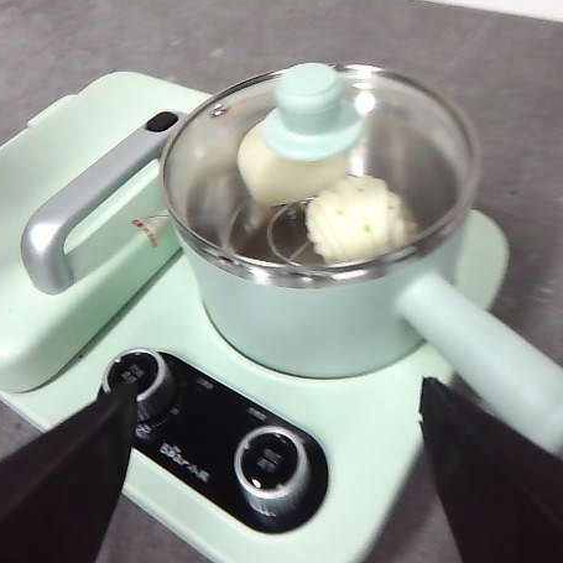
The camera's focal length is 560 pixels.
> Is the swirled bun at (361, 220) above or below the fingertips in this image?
Above.
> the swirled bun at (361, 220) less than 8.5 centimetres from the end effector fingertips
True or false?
False.
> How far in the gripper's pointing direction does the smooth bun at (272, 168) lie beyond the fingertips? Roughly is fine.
About 0.22 metres.
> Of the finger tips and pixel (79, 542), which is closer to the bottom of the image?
Pixel (79, 542).
